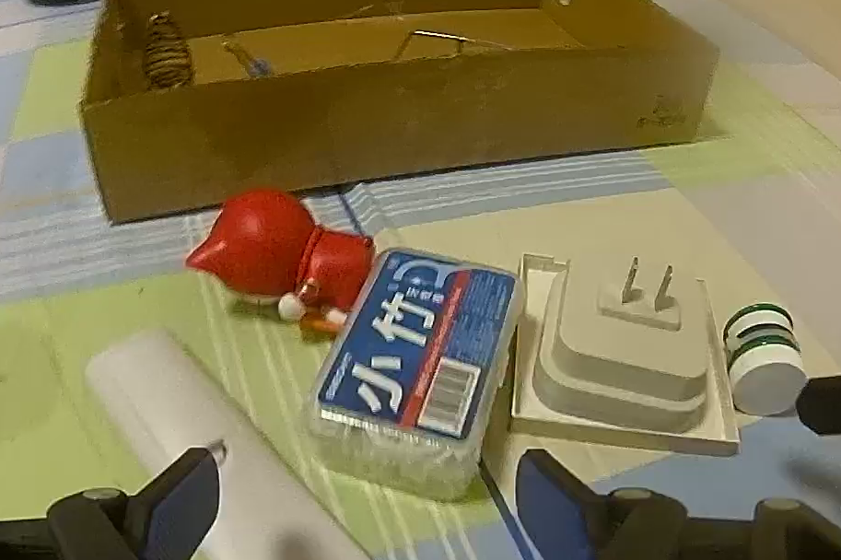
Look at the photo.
Input: Would you be wrong to say the red figurine is in neither the centre nor the left of the picture?
Output: Yes.
Input: Which side of centre, left or right, is the only one the red figurine is absent from?
Output: Right.
